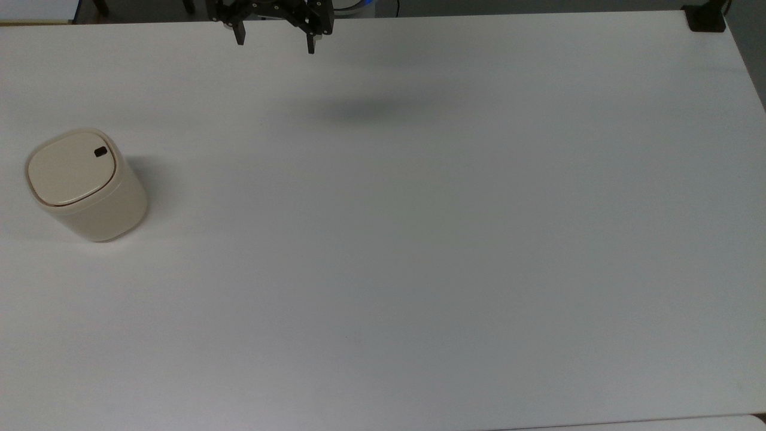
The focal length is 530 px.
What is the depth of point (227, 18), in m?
0.65
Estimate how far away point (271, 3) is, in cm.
61.8
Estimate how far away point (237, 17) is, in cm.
63.7
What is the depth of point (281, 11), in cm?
61.6
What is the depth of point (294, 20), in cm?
63.2
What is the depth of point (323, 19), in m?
0.63
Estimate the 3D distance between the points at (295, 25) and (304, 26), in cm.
1.2
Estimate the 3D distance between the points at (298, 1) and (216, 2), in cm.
9.9
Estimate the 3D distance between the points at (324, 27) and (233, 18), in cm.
11.1
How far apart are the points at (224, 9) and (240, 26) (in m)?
0.03
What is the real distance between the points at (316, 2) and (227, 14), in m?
0.12
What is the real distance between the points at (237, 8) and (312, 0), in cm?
9.4
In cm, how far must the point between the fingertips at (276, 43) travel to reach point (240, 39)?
4.6
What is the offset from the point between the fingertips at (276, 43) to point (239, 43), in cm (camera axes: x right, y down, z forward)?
-4.6, 0.3, -0.9
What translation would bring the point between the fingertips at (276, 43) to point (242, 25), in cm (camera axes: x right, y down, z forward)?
-4.1, -1.8, -1.6
